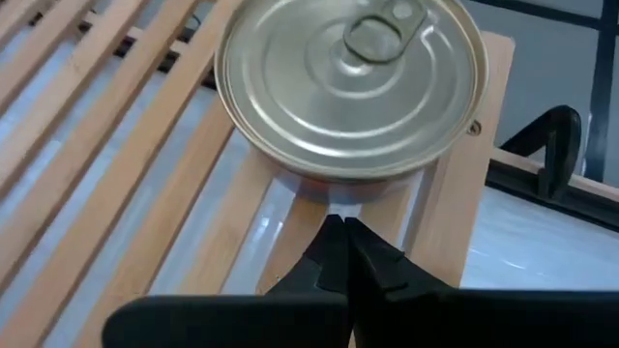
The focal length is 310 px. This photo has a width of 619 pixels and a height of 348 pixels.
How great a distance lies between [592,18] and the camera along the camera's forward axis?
1.331m

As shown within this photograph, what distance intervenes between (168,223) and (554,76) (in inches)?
61.72

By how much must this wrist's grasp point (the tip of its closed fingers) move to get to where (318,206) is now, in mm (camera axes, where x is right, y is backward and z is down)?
(-8, -23, -5)

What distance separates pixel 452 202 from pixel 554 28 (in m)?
1.649

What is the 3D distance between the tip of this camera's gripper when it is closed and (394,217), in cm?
3.3

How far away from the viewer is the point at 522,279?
265mm

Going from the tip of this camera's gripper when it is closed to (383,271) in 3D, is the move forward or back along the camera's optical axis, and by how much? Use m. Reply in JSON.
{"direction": "back", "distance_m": 0.042}

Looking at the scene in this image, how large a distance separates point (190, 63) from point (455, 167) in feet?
0.462

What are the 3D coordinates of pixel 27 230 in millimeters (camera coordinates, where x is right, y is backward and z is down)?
(-122, -132, 24)

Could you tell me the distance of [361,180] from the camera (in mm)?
103

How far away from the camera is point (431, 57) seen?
0.362ft

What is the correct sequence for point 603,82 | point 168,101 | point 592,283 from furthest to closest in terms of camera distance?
point 603,82 → point 592,283 → point 168,101

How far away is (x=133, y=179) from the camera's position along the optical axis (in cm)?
13.8

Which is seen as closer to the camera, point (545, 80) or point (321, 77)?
point (321, 77)

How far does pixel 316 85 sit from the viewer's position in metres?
0.106

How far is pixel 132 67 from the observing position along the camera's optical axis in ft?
0.527

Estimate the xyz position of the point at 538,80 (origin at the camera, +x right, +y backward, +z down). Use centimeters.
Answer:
(89.9, -123.2, -37.5)

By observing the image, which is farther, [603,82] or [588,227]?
[603,82]

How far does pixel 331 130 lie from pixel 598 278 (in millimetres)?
304

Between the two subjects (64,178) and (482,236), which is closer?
(64,178)

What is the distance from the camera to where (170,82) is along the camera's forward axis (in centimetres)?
15.6

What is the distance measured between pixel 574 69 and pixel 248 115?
1.624 meters

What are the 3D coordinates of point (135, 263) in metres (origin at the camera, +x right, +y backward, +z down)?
(-0.071, -0.124, 0.036)

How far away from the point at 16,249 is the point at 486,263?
31.3cm

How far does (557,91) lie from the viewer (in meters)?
1.214

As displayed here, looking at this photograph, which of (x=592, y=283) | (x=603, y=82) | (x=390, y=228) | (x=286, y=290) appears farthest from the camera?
(x=603, y=82)

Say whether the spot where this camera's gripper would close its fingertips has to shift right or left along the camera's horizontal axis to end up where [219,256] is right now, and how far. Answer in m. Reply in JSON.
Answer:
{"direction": "left", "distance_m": 0.049}
